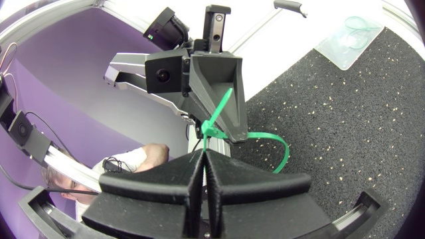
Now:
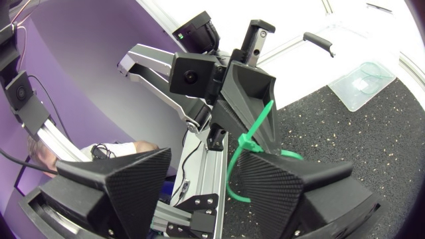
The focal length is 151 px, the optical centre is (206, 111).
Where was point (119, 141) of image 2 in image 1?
[130, 149]
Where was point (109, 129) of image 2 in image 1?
[116, 140]
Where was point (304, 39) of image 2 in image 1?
[276, 7]
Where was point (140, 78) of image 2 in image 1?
[128, 84]
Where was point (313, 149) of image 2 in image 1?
[311, 116]
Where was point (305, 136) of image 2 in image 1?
[300, 105]
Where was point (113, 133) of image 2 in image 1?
[122, 142]
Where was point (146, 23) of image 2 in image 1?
[127, 29]
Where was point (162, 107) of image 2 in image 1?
[162, 106]
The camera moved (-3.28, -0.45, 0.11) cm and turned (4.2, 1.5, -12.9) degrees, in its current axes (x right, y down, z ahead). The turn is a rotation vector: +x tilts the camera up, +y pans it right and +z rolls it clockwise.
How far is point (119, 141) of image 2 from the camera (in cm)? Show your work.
In image 1: (130, 149)
Lens distortion: too large to triangulate
Estimated depth ≈ 119.9 cm
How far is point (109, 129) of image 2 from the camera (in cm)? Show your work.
In image 1: (116, 140)
Lens distortion: too large to triangulate
Estimated depth ≈ 114.5 cm
